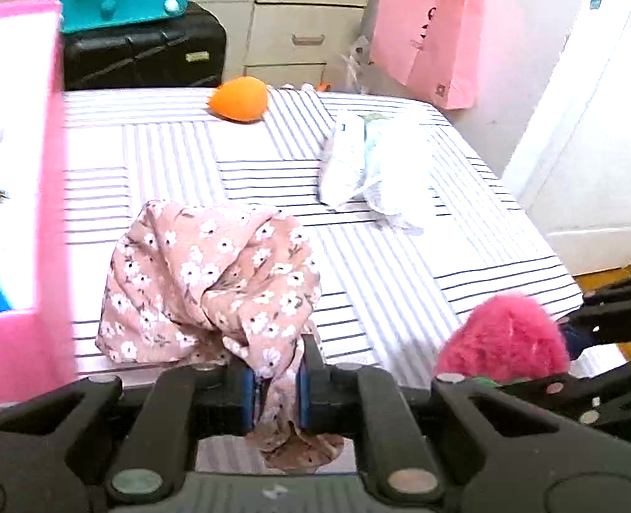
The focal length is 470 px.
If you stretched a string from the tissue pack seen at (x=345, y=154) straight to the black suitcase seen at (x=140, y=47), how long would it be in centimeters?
66.5
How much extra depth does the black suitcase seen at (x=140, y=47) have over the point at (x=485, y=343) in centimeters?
58.9
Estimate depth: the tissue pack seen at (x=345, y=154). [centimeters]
32.6
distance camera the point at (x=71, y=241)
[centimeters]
26.9
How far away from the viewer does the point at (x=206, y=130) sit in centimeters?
38.3
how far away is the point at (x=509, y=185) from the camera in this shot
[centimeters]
94.6
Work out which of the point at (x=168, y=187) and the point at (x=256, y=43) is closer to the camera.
point at (x=168, y=187)
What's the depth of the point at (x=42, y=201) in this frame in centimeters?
15.8
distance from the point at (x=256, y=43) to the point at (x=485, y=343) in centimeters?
114.8
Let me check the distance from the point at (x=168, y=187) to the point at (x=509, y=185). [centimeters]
82.0
